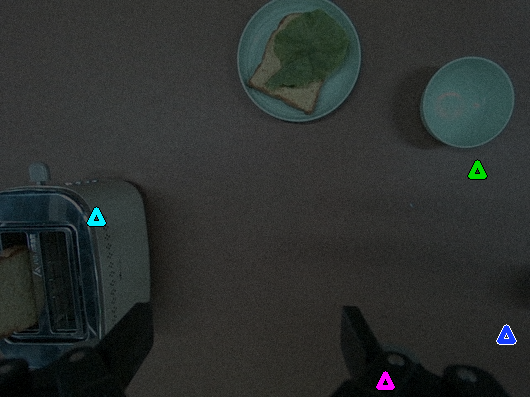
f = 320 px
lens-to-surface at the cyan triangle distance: 42.0 centimetres
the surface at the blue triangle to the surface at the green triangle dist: 31.3 centimetres
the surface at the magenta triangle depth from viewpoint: 9.4 centimetres
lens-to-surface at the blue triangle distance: 58.4 centimetres
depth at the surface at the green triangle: 54.8 centimetres
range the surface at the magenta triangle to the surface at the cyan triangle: 41.8 centimetres
